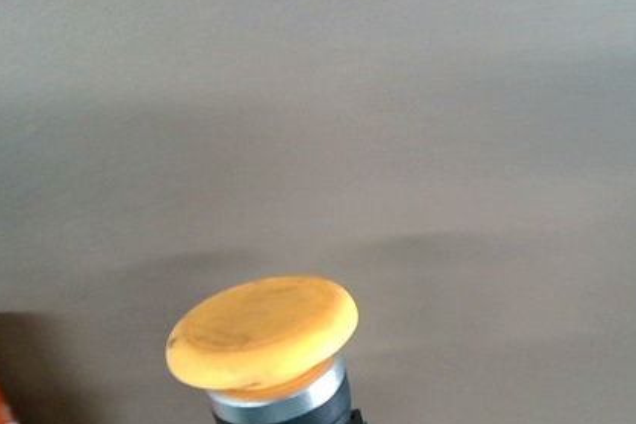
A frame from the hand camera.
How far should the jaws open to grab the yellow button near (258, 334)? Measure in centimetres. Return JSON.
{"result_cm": 3.5}

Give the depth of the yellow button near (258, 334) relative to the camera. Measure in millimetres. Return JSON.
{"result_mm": 113}

